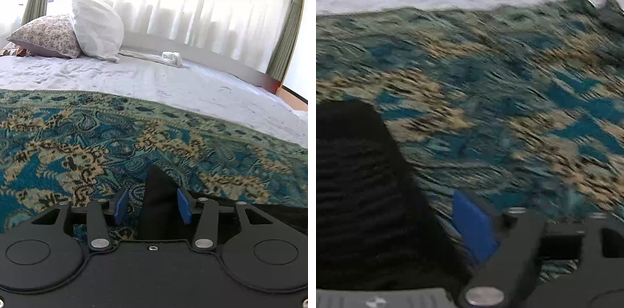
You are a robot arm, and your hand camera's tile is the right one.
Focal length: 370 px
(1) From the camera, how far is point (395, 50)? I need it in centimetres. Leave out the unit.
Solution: 36.6
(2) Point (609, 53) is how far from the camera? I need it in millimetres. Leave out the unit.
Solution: 409
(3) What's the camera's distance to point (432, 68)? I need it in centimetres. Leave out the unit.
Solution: 34.3
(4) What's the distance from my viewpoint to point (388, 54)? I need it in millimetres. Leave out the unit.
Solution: 357
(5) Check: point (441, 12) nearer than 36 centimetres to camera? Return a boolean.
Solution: False
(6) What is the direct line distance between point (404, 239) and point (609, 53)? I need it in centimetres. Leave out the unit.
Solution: 36.5
